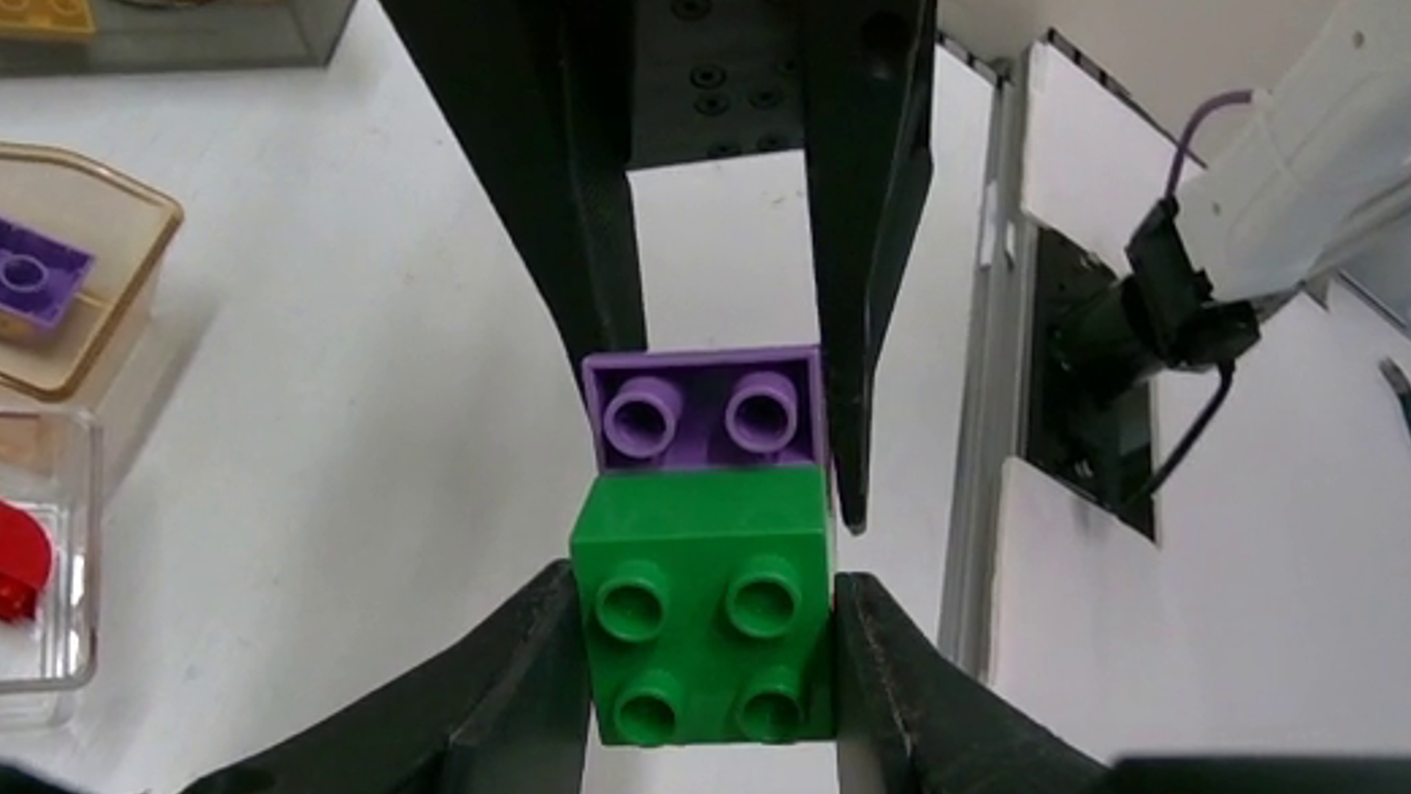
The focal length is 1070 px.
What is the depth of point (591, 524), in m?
0.134
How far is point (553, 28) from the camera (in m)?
0.153
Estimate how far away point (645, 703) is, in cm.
13.9
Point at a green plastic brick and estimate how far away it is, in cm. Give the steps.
Position in the image: (702, 570)
Edge pixels: (699, 472), (707, 740)
Size in pixels = sqrt((707 - 699)**2 + (740 - 472)**2) = 268 px
True size ~ 3.5 cm
Depth = focal length * true size / size in pixels = 1070 * 3.5 / 268 = 14.0 cm
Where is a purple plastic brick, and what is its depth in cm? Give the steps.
Position in the image: (673, 410)
Edge pixels: (590, 414), (822, 406)
Size in pixels = sqrt((822 - 590)**2 + (414 - 406)**2) = 232 px
True size ~ 3.2 cm
Depth = focal length * true size / size in pixels = 1070 * 3.2 / 232 = 14.8 cm
